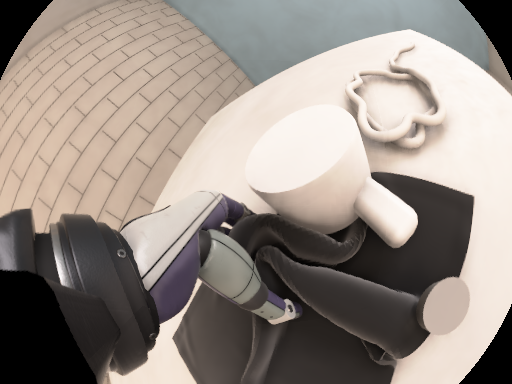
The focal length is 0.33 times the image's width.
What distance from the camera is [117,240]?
0.041m

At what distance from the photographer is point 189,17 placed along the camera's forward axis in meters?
1.086

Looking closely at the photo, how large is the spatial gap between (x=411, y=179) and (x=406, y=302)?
0.395 feet

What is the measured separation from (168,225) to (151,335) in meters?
0.045

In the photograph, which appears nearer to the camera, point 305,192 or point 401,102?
point 305,192

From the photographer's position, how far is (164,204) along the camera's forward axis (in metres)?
0.652

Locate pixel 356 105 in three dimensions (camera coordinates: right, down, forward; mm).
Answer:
(165, -142, 217)

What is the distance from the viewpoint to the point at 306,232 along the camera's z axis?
0.136 metres

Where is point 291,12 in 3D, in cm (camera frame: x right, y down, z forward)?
(34.0, -172.0, 92.1)

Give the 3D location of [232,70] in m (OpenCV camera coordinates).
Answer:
(-0.274, -1.417, 1.596)

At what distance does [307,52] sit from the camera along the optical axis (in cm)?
128.2

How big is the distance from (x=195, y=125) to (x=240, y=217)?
1.325m

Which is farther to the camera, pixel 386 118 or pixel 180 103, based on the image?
pixel 180 103

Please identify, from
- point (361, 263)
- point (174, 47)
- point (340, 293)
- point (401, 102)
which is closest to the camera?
point (340, 293)

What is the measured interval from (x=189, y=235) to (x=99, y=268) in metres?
0.043

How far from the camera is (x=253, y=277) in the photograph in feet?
0.278

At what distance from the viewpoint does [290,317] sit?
94mm

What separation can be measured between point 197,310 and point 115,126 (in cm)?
119.0

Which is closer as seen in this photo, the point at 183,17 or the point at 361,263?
the point at 361,263

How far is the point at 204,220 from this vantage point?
0.088 metres

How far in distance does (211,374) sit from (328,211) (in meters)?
0.261

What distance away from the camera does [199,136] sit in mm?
936

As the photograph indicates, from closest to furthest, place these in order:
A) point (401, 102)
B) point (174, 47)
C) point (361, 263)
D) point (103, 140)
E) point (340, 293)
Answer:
point (340, 293)
point (361, 263)
point (401, 102)
point (103, 140)
point (174, 47)
